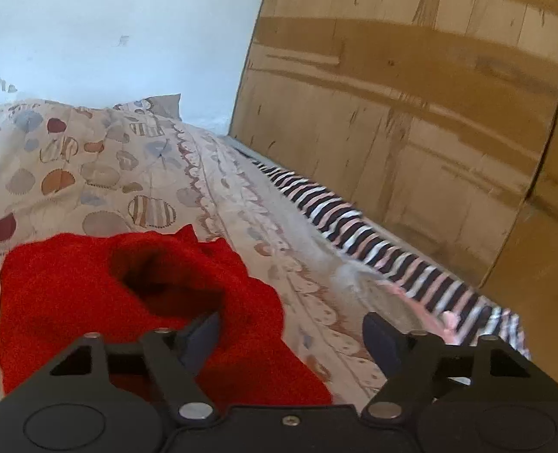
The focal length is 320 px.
depth to the point at column 213, row 28 - 48 inches
the point at column 213, row 28 to the point at column 537, row 271 dist - 58 inches
the point at column 337, row 175 ↔ the point at column 372, row 179 distance - 6 inches
camera range to the point at column 345, row 244 - 24 inches
est. distance the point at column 128, row 16 to the point at column 125, row 164 - 37 inches
camera proximity the point at column 337, row 175 vs the point at column 125, row 164 - The point at column 125, row 164
